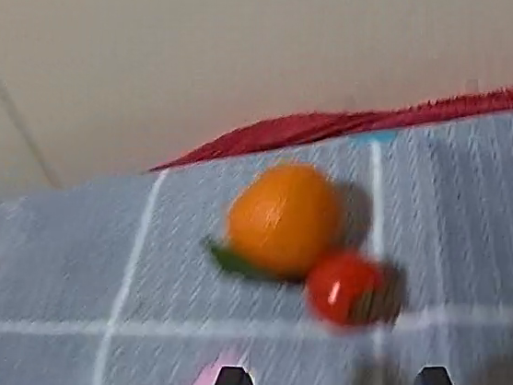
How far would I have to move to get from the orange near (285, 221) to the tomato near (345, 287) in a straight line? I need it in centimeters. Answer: 3.1
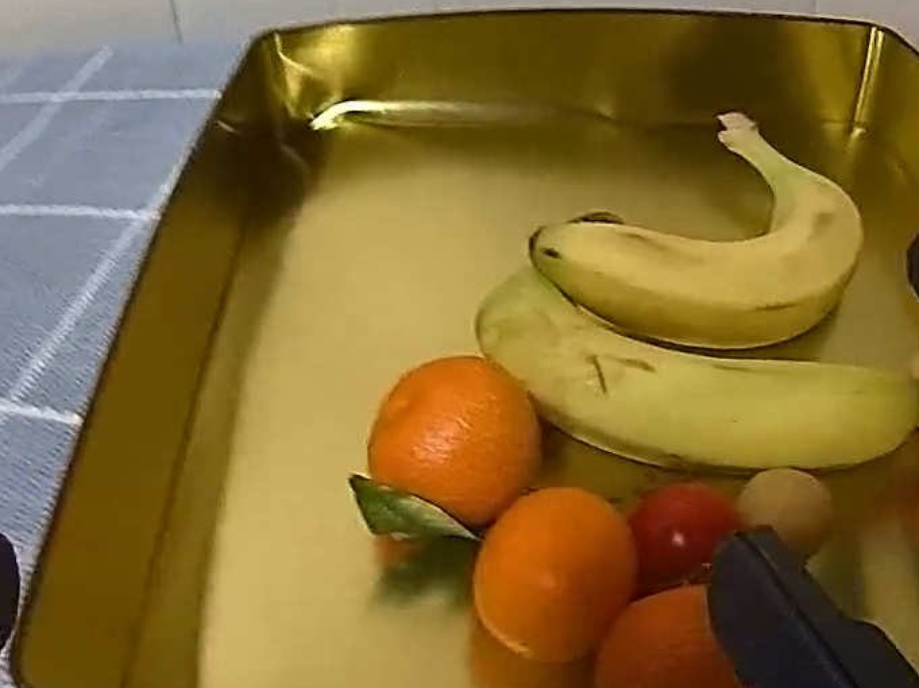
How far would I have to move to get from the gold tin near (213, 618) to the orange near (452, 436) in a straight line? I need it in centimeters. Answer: 7.3
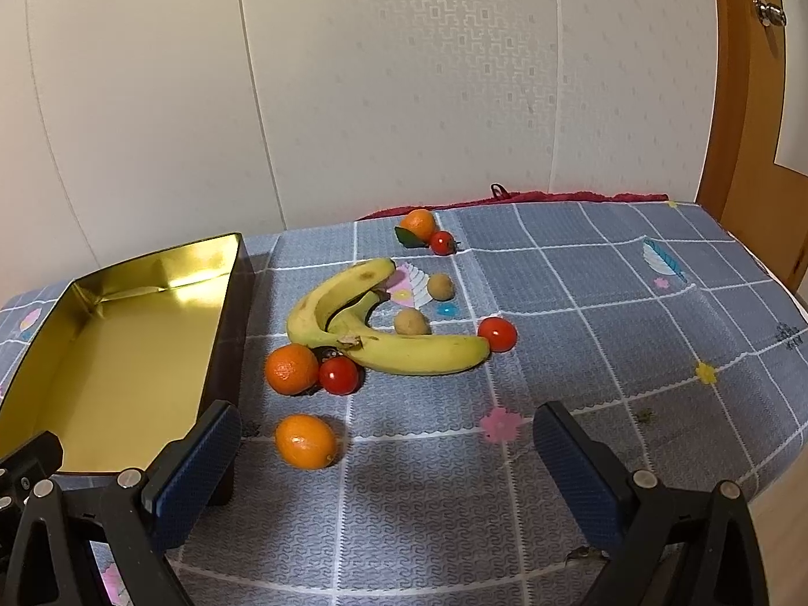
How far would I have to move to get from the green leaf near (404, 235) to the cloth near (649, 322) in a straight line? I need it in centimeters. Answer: 27.6
